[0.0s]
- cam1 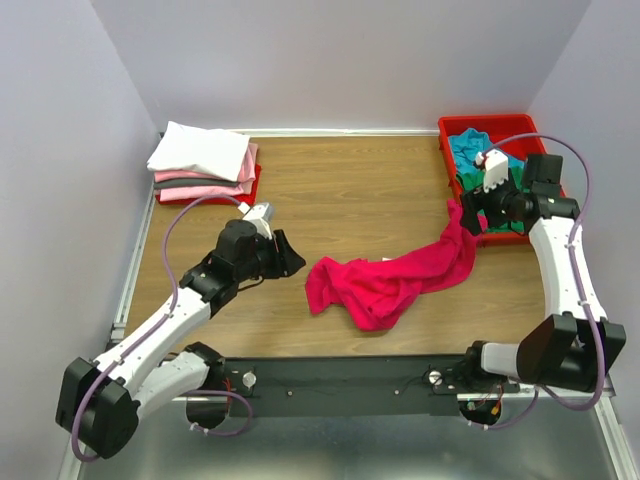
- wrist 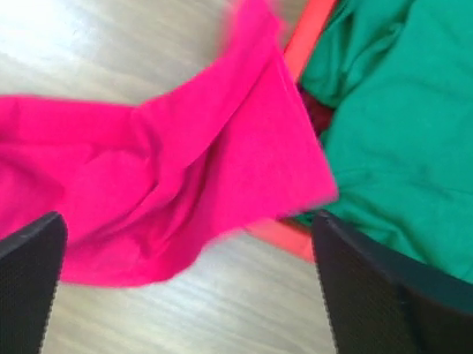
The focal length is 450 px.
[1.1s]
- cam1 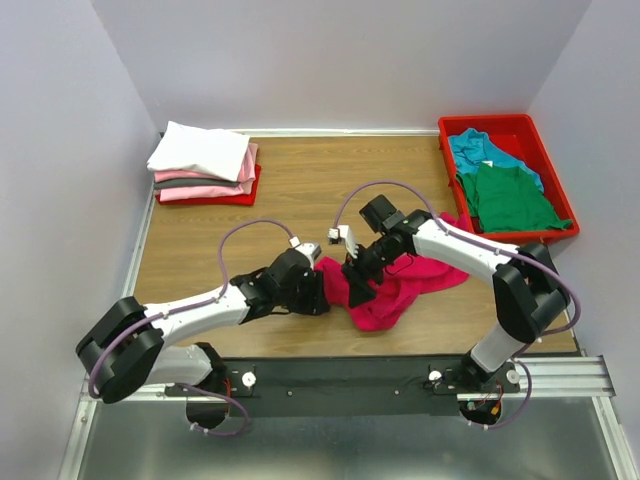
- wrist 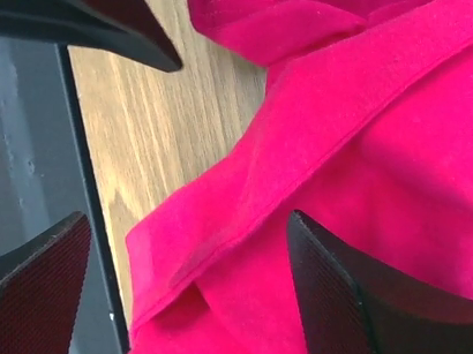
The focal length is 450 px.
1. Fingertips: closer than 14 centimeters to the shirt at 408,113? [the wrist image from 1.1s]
Yes
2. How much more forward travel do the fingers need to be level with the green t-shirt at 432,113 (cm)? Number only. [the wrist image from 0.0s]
11.1
